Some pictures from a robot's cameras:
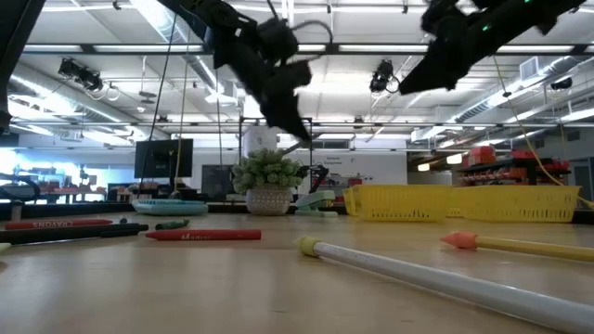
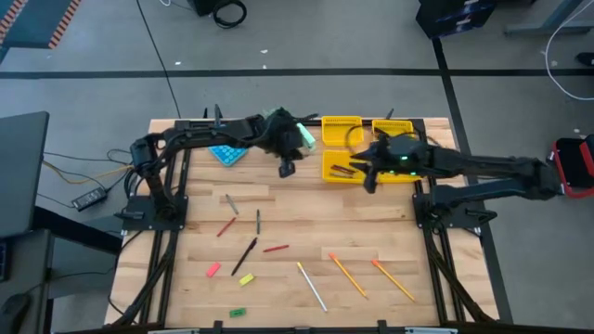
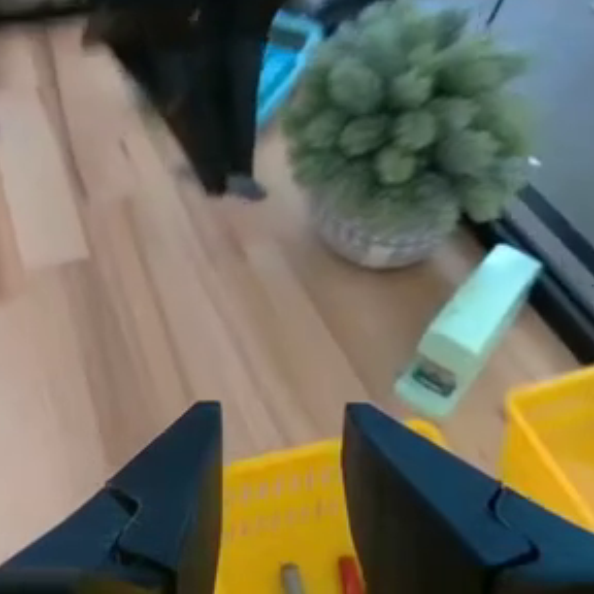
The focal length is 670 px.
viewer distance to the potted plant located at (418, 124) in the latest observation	33.5 centimeters
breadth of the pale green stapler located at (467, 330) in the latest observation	3.2 centimeters
